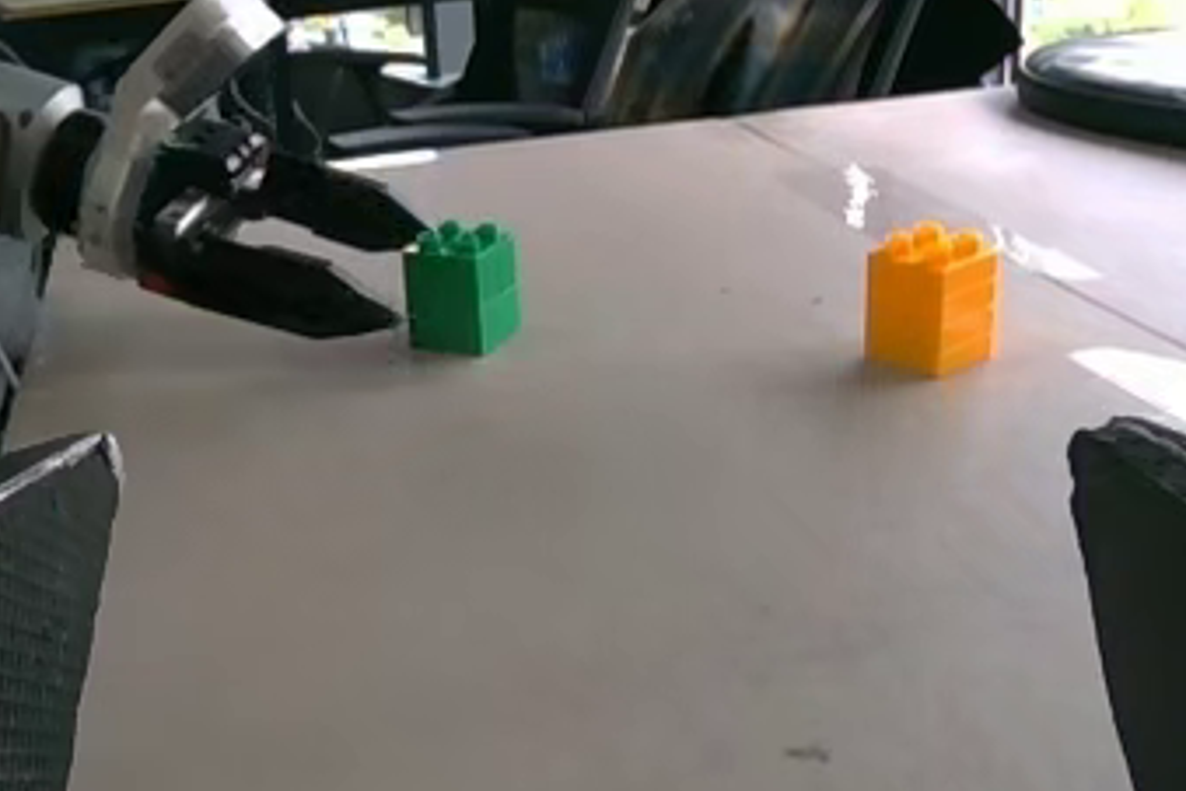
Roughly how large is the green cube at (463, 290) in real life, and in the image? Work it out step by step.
Physical span ≈ 4.5 cm
Edges: (463, 225), (463, 355)
Span in the image = 355 − 225 = 130 px
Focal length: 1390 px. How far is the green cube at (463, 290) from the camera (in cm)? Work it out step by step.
Distance from the camera = focal length × physical span / span in the image = 1390 × 4.5 / 130 = 48.1 cm
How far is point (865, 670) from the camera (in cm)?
29.6
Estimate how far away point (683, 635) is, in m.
0.314
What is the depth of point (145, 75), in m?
0.466
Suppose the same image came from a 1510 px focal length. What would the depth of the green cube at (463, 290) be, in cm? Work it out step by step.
Distance from the camera = focal length × physical span / span in the image = 1510 × 4.5 / 130 = 52.3 cm
